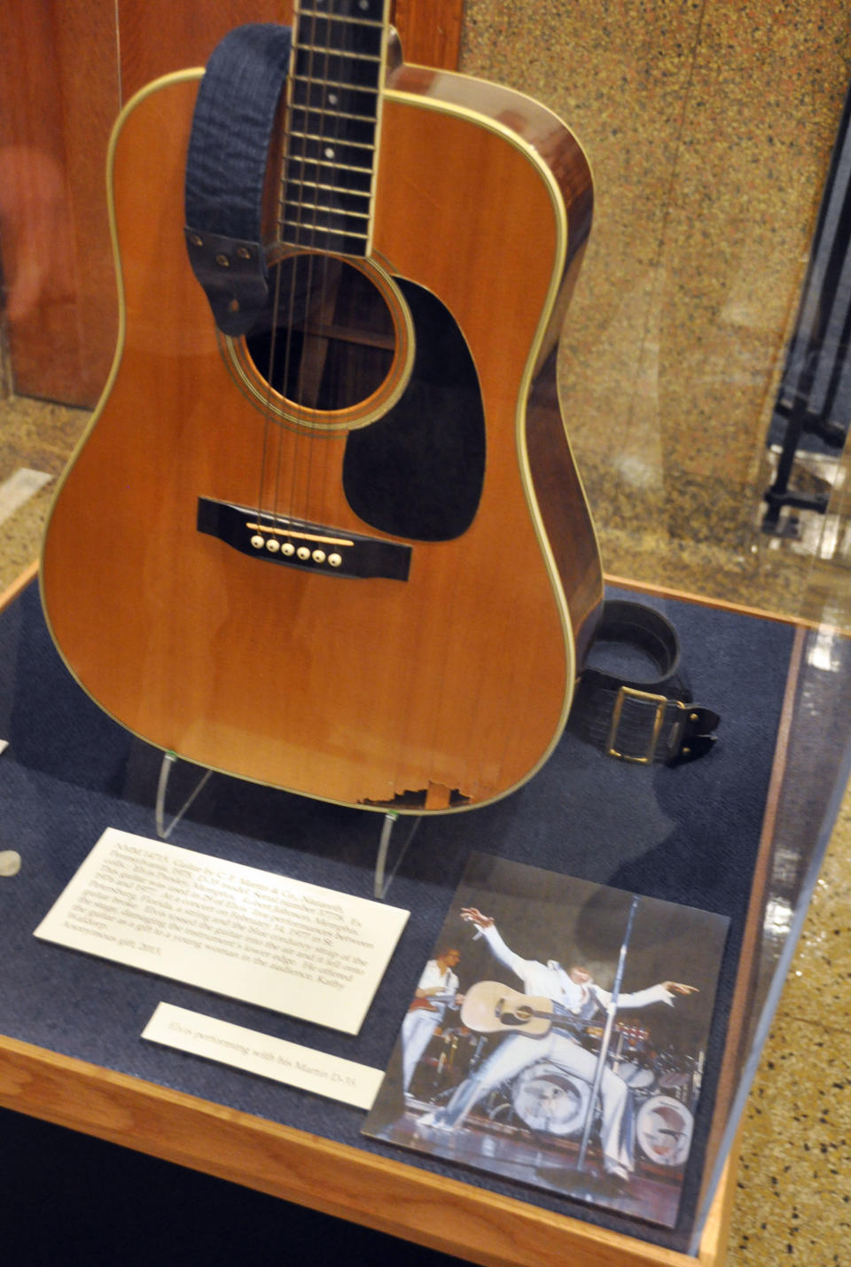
**Question:** Please tell me the depth of the guitar bridge at 303,543 as seen from the camera.
a) 0.6 m
b) 1.2 m
**Answer:** b)

**Question:** how far away is the museum label card at 228,929 from the camera in this shot
a) 2.5 m
b) 1.3 m
**Answer:** b)

**Question:** Let me check the distance from the guitar bridge at 303,543 to point 60,198.
a) 0.1 m
b) 0.6 m
c) 0.3 m
d) 0.2 m
**Answer:** c)

**Question:** Let me know the depth of the photograph of elvis performing at 560,1038.
a) 0.8 m
b) 0.6 m
c) 0.4 m
d) 1.2 m
**Answer:** d)

**Question:** Distance from the museum label card at 228,929 to point 521,675?
a) 1.1 m
b) 0.1 m
c) 0.5 m
d) 0.3 m
**Answer:** d)

**Question:** what is distance of point 60,198 to the camera
a) 0.7 m
b) 2.6 m
c) 0.4 m
d) 1.3 m
**Answer:** d)

**Question:** Point 458,316 and the metal guitar stand at 383,841: how much farther off is the second one? [m]
**Answer:** 0.2 m

**Question:** What is the distance between the camera and point 363,363?
a) 1.2 m
b) 1.7 m
**Answer:** a)

